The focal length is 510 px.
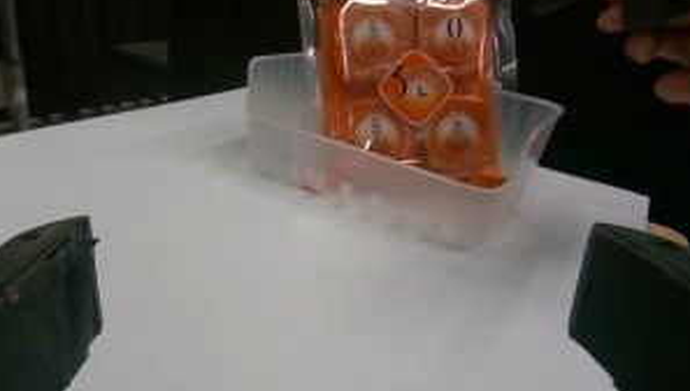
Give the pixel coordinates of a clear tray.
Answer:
(400, 178)

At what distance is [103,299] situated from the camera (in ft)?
0.830

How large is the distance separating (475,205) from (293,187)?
152 millimetres

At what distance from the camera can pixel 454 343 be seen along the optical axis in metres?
0.274

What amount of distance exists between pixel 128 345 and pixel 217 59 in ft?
4.507

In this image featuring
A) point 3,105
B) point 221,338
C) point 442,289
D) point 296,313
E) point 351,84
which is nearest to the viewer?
point 221,338

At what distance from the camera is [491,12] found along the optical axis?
0.412 m

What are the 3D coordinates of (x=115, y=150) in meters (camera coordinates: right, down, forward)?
(-0.209, -0.041, 0.440)

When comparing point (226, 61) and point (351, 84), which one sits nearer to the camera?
point (351, 84)

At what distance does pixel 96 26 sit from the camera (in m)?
2.321

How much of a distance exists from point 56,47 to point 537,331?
98.00 inches

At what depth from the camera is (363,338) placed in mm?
264

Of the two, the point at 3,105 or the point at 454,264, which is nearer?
the point at 454,264

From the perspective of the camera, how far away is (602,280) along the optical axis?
9.2cm

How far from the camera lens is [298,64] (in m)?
0.485

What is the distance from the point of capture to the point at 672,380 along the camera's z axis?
0.078 meters

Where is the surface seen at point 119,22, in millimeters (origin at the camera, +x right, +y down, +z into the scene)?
(-1087, -835, 2364)

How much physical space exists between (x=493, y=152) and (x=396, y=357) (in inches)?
8.61
